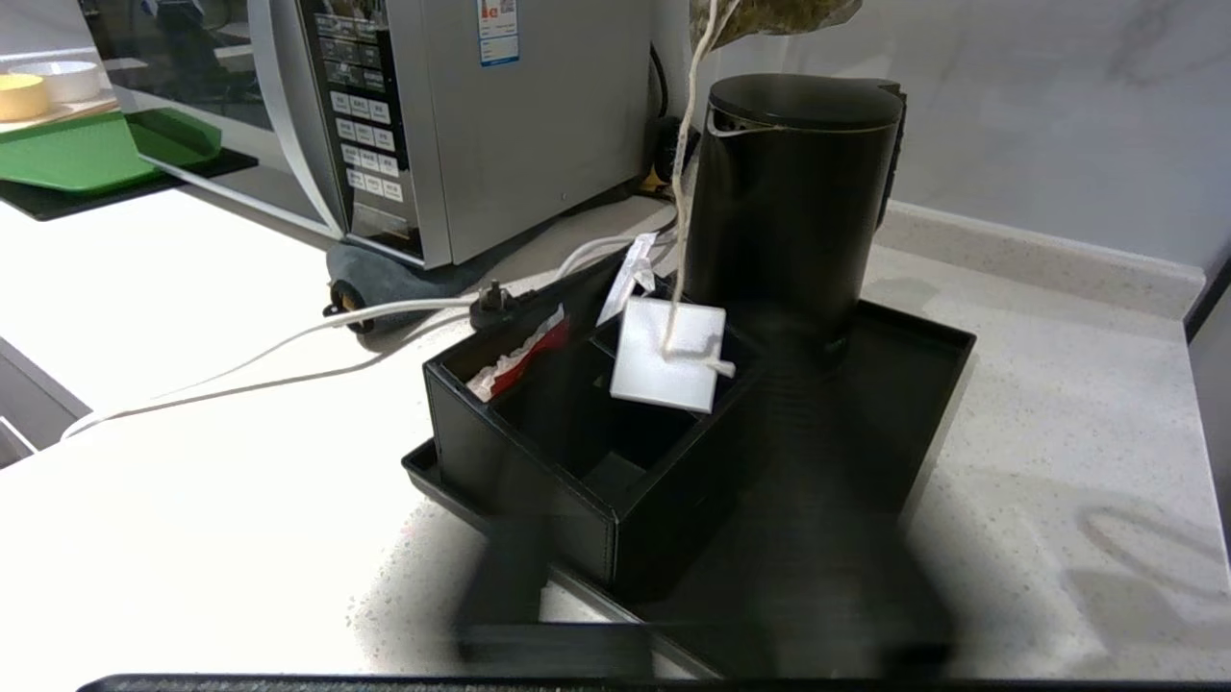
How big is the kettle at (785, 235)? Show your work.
True span ≈ 16.7 cm
Endpoints: (771, 321), (812, 76)
Span in pixels = √((812 - 771)² + (321 - 76)²) = 248 px
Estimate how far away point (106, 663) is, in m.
0.267
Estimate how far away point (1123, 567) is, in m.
0.325
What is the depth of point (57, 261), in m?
0.557
